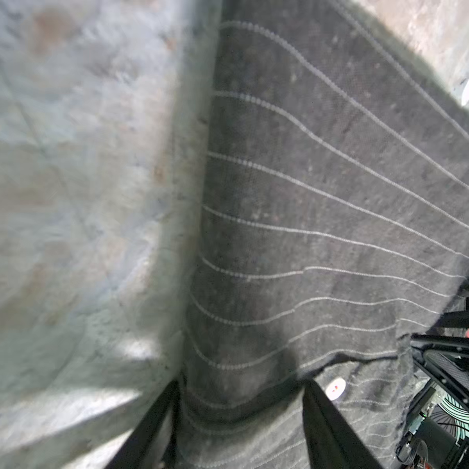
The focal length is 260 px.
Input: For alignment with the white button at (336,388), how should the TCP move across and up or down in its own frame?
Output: You'd move 4.6 centimeters to the right and 2.5 centimeters down.
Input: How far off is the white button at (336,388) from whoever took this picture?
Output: Close to 12.3 centimeters.
